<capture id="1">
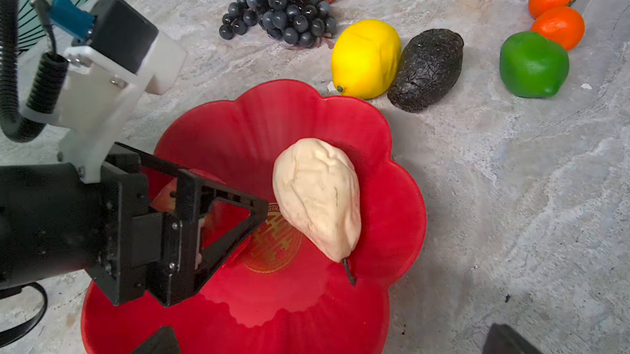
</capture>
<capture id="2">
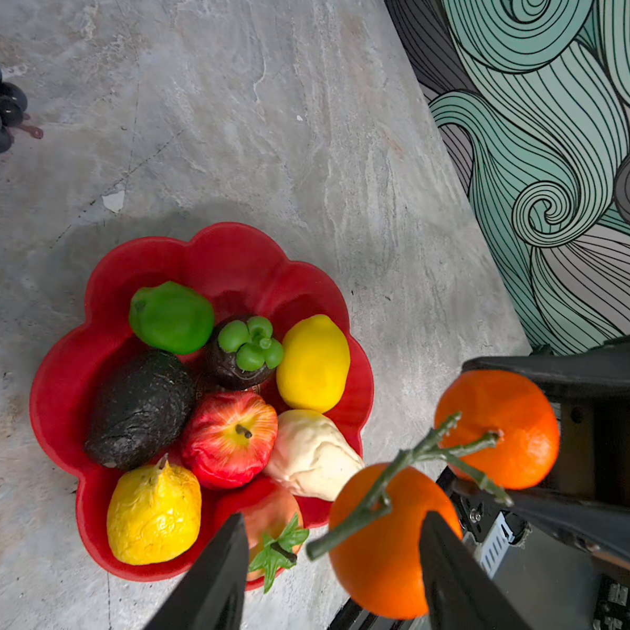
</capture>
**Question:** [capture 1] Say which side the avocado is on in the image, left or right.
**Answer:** right

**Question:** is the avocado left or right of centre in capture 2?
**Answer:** left

